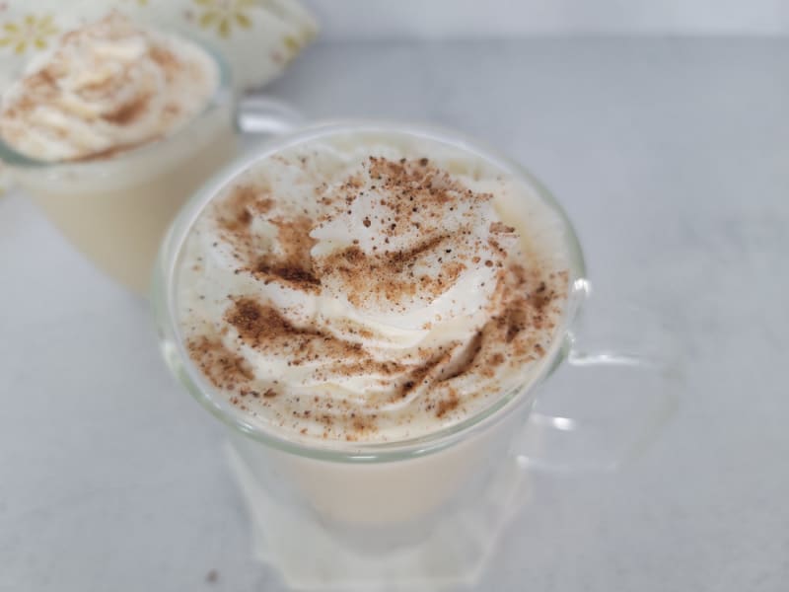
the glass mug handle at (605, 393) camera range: 25.7 centimetres
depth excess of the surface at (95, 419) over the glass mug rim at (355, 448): 8.5 centimetres
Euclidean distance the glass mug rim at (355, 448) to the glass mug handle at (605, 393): 10.1 centimetres
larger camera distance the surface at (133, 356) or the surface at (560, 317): the surface at (133, 356)
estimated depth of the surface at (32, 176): 24.8 centimetres
